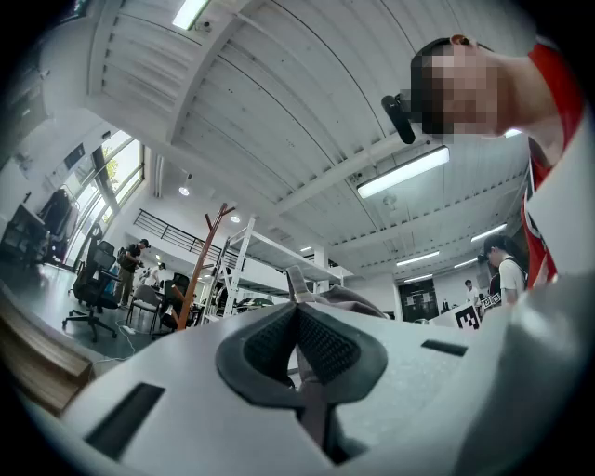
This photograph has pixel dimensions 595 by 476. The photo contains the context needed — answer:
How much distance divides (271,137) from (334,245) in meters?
2.971

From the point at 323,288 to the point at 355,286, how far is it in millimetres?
3573

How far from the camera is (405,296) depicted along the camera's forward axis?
5022 mm

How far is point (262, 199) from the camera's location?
2.285 m

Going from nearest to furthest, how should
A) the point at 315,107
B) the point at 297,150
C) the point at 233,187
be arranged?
the point at 315,107 < the point at 297,150 < the point at 233,187

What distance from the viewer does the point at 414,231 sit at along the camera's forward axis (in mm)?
2524

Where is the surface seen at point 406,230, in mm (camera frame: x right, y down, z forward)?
(2388, -151, 2601)

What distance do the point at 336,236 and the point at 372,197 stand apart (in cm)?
138.3

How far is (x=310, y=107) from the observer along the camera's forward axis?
1.142m

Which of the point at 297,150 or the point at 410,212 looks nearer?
the point at 297,150

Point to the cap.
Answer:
(348, 298)

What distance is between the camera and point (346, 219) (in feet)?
8.995

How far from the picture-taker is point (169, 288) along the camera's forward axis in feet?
5.394

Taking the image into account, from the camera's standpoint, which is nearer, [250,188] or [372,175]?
[372,175]

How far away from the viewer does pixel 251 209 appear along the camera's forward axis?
223.7 centimetres

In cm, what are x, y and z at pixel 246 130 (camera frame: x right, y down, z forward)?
(-59.6, -126.6, 137.8)

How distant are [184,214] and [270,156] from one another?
5.885 m

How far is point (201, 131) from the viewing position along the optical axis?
1327 millimetres
